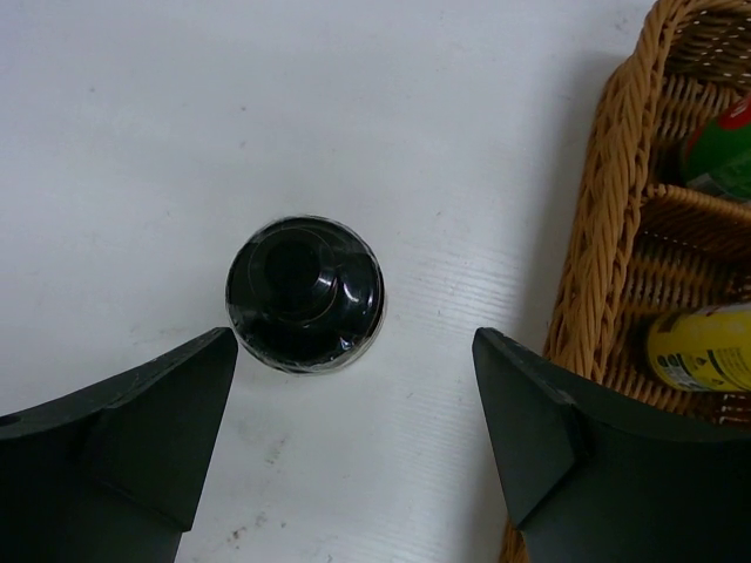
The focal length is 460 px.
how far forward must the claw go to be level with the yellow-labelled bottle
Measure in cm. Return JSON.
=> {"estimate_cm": 2.9}
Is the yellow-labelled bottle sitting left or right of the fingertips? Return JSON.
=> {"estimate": "right"}
